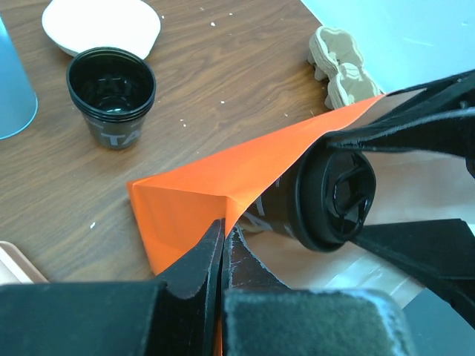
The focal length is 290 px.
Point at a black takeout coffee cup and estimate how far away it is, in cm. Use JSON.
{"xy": [111, 83], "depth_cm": 36.3}
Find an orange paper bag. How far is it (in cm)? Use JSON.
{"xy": [208, 196], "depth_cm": 15.5}
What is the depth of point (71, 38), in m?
0.408
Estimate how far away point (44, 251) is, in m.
0.324
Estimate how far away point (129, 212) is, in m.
0.373
